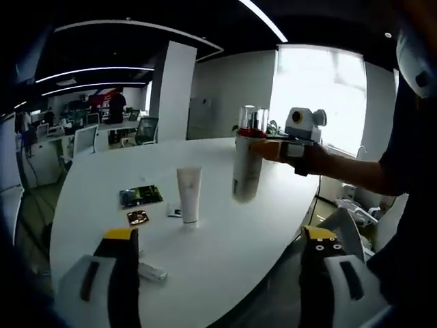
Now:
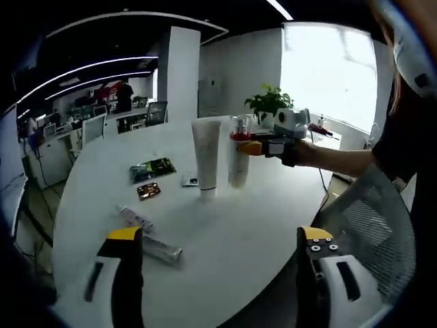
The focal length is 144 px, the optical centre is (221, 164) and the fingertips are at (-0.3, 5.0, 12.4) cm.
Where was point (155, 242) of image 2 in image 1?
[144, 265]
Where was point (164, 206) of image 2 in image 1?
[152, 233]
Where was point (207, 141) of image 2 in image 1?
[189, 182]
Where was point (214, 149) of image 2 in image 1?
[195, 189]
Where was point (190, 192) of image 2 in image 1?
[174, 222]
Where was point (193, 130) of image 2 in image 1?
[177, 173]
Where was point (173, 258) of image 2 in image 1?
[160, 278]
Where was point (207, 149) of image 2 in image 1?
[189, 188]
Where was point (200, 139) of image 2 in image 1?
[182, 181]
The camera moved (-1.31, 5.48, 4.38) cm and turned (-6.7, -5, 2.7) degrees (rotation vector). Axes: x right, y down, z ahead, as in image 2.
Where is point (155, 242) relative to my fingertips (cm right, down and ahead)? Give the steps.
In image 1: (144, 265)
Lens distortion: too large to triangulate
Depth ≈ 19.8 cm
Right of the camera ≈ -11.1 cm
Down from the camera ≈ 13.3 cm
From the fingertips = (right, down, depth) - fingertips = (-11.1, 13.3, 19.8) - (-0.3, 5.0, 12.4) = (-10.8, 8.3, 7.4) cm
Between the fingers? no
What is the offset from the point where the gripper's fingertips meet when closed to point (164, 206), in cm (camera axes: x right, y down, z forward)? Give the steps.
In image 1: (152, 233)
Lens distortion: too large to triangulate
Depth ≈ 31.4 cm
Right of the camera ≈ -13.4 cm
Down from the camera ≈ 10.0 cm
From the fingertips = (right, down, depth) - fingertips = (-13.4, 10.0, 31.4) - (-0.3, 5.0, 12.4) = (-13.1, 5.0, 19.0) cm
Between the fingers? no
